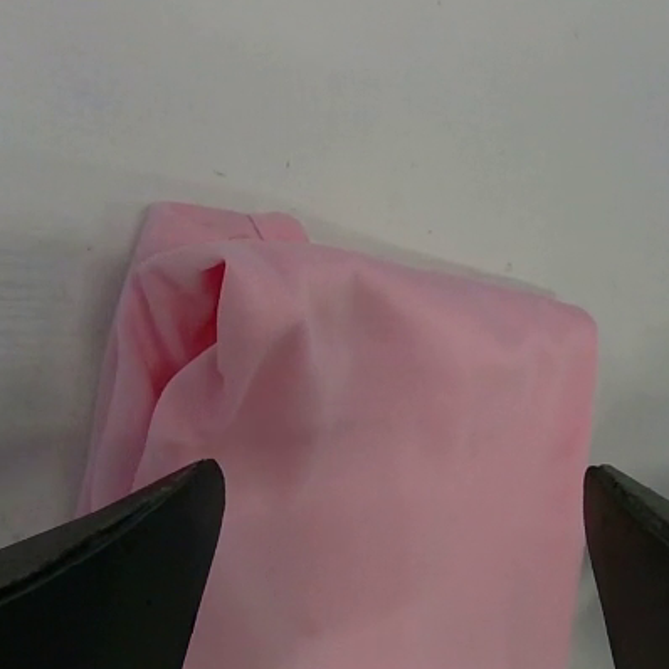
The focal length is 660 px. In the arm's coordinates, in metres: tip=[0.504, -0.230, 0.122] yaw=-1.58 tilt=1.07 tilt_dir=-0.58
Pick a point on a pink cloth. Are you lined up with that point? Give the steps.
Pink cloth: at (390, 412)
Going straight down, the gripper lands at: (270, 449)
Error right in the picture ~ 0.048 m
Error up in the picture ~ 0.008 m
Picture right, in the arm's axes = (cos(yaw), sin(yaw)) = (cos(-1.58), sin(-1.58)) = (-0.009, -1.000)
Picture up, in the arm's axes = (-sin(yaw), cos(yaw)) = (1.000, -0.009)
Move = error right * picture right + error up * picture up = 0.048 * (-0.009, -1.000) + 0.008 * (1.000, -0.009) = (0.008, -0.048) m
Target = tip + move = (0.504, -0.230) + (0.008, -0.048) = (0.512, -0.278) m
Distance to move = sqrt(0.008**2 + (-0.048)**2) = 0.049 m
Lined up (within 0.02 m)? 0.049 >= 0.02, so no
